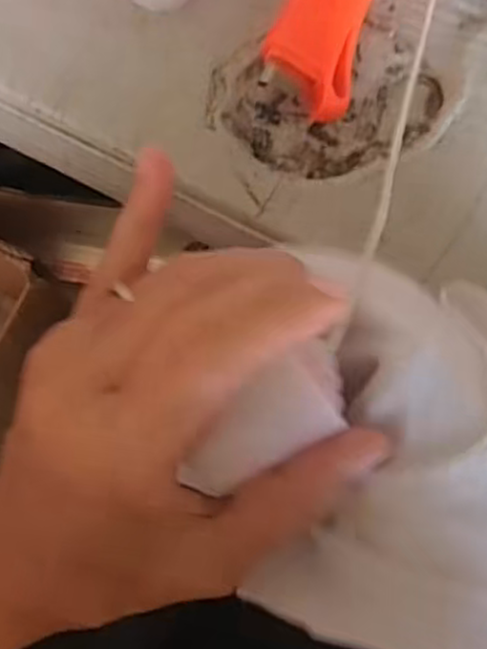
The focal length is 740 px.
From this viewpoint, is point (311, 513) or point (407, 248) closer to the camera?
point (311, 513)

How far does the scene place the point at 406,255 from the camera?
292mm

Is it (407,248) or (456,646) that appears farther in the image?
(407,248)

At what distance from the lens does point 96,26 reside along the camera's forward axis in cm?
28.3

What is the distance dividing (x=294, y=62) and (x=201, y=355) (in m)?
0.167

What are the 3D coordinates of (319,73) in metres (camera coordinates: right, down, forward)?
(0.028, -0.095, 0.276)

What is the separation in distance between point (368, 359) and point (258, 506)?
49 mm

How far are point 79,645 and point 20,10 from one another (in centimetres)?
28.5

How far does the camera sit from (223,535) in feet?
0.653

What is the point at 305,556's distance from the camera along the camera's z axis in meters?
0.239

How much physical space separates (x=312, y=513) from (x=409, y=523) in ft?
0.097

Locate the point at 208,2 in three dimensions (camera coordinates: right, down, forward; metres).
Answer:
(-0.015, -0.132, 0.290)

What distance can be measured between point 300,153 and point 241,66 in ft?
0.139

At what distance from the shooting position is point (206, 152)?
28.3 centimetres

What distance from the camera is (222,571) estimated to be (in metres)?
0.202

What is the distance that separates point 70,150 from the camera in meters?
0.292

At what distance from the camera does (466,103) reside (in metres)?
0.305

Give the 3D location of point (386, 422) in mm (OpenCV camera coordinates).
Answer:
(37, 26, 212)

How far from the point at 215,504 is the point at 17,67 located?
0.184 meters

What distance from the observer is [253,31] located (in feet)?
0.957
